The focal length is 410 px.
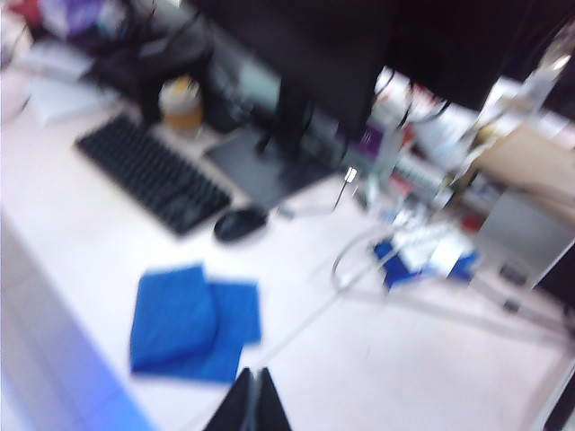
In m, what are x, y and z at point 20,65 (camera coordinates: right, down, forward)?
(-0.742, -0.404, 1.113)

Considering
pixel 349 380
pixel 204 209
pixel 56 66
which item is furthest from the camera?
pixel 56 66

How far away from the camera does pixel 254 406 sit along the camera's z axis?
0.094 metres

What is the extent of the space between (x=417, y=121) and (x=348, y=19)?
0.403 m

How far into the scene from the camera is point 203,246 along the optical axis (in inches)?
29.57

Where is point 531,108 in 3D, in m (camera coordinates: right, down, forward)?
(0.580, -0.258, 0.998)

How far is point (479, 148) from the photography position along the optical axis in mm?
913

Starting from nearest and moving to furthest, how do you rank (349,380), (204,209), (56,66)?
(349,380), (204,209), (56,66)

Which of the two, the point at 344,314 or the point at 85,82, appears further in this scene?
the point at 85,82

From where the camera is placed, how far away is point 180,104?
86.8 centimetres

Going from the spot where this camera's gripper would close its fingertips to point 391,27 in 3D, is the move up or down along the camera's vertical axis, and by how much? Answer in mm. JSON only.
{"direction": "up", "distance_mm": 250}

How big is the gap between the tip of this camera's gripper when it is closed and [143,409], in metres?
0.551

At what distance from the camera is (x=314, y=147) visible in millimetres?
931

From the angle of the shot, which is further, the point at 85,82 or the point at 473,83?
the point at 85,82

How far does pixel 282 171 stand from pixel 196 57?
362mm

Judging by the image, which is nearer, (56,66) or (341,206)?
(341,206)

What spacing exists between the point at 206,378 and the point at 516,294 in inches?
21.46

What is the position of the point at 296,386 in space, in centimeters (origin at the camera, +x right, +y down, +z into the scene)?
(0.5, 24.9, 59.2)

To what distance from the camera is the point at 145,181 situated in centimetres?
81.0

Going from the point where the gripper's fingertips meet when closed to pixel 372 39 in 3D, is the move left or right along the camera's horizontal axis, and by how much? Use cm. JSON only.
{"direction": "right", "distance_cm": 10.4}

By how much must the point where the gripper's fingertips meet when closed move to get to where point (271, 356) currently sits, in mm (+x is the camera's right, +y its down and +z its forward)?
(-23, 178, 524)

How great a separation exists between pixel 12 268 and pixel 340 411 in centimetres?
58.5

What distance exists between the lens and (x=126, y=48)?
3.237 feet

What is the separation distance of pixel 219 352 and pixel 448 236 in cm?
46.7

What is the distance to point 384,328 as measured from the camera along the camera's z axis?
2.181 feet

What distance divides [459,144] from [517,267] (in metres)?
0.279

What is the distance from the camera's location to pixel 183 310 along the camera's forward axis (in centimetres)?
64.0
